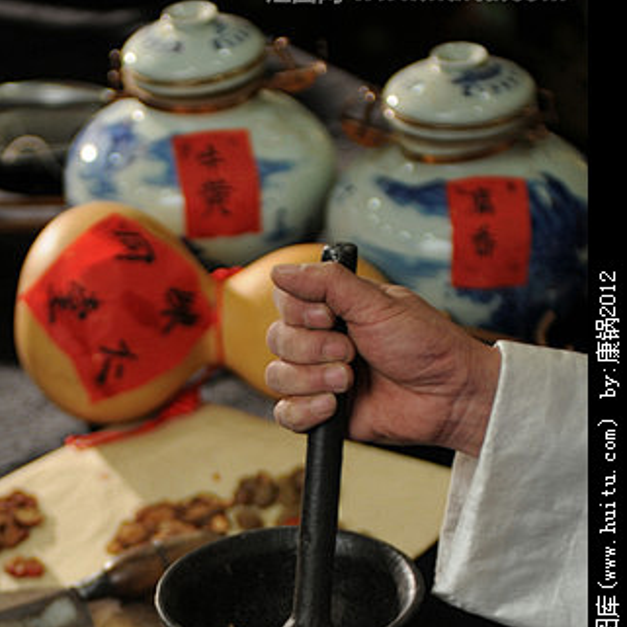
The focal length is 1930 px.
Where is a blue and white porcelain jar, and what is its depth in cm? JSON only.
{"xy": [471, 194], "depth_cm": 132.4}
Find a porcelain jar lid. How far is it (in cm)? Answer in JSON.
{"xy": [459, 100], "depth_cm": 130.7}
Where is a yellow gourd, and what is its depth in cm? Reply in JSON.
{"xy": [139, 311], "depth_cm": 132.7}
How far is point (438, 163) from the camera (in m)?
1.335
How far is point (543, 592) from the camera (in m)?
1.045
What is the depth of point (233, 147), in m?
1.390
